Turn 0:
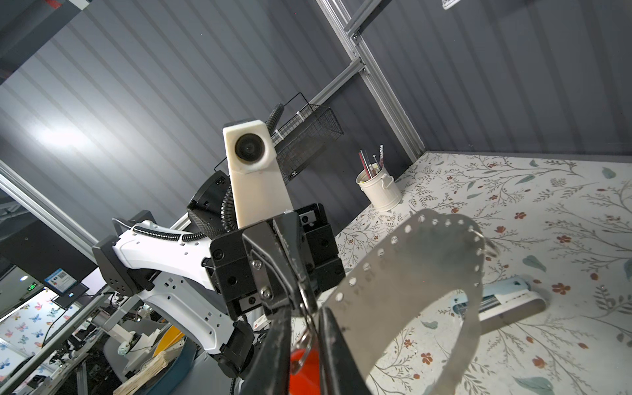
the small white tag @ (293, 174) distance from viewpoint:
626 millimeters
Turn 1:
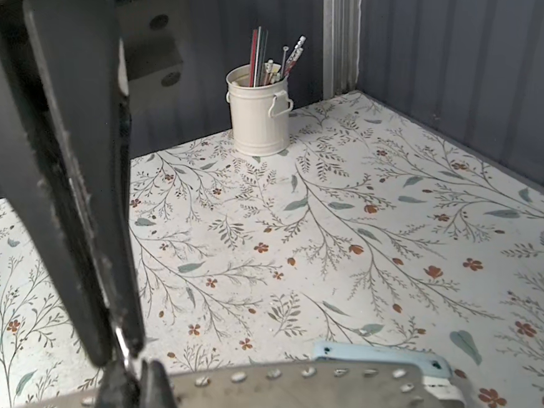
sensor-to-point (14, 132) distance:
79 millimeters
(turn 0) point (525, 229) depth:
403 millimeters
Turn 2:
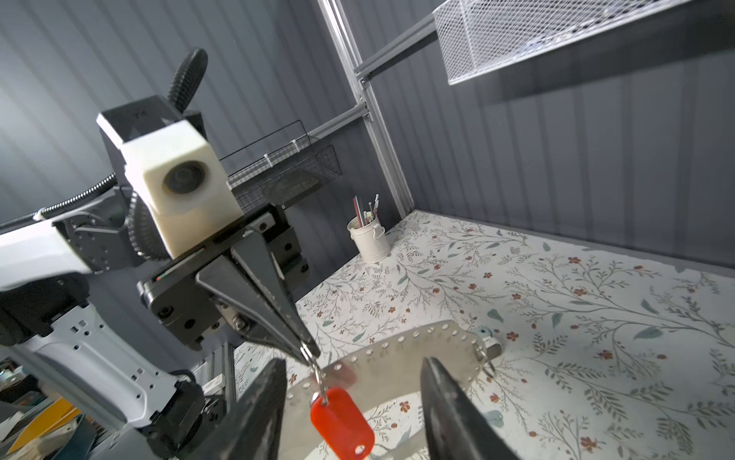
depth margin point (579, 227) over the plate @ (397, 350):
376 millimeters
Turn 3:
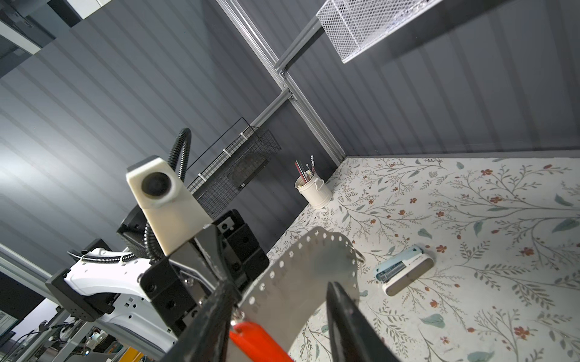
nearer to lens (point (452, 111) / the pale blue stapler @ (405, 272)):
the pale blue stapler @ (405, 272)
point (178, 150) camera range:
225 millimeters
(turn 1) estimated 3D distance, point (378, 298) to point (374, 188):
179 millimeters
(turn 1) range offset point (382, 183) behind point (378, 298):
148 millimeters
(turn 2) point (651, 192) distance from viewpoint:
402 millimeters
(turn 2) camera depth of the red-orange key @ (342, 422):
129 millimeters
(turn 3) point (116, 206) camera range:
674 millimeters
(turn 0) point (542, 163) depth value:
475 millimeters
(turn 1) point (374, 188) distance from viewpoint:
638 millimeters
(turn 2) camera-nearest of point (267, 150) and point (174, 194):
point (174, 194)
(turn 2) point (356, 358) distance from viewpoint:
139 millimeters
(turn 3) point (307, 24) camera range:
598 millimeters
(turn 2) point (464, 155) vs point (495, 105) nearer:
point (495, 105)
